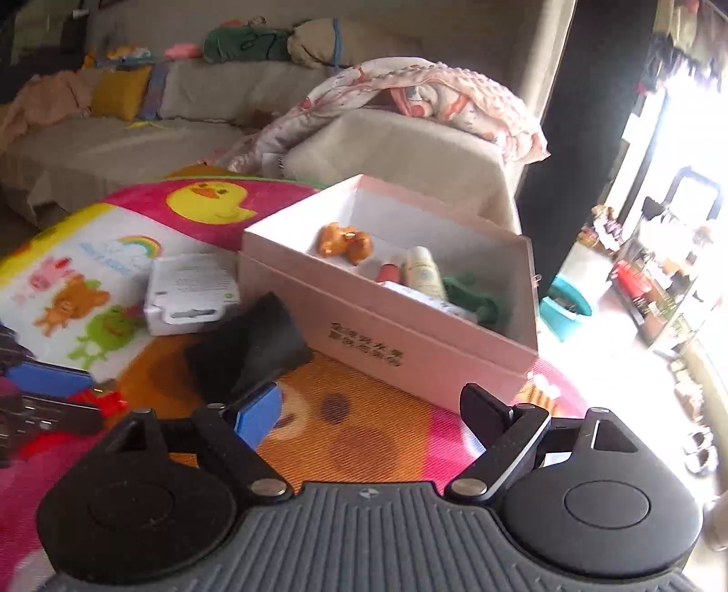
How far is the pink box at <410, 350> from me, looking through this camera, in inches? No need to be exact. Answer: 8 inches
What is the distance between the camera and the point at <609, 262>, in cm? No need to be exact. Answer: 252 centimeters
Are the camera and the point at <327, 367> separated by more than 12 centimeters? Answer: yes
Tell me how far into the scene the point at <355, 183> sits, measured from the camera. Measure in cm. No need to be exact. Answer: 35 centimeters
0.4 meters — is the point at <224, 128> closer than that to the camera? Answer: no
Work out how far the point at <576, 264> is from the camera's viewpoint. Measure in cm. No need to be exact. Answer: 217 centimeters
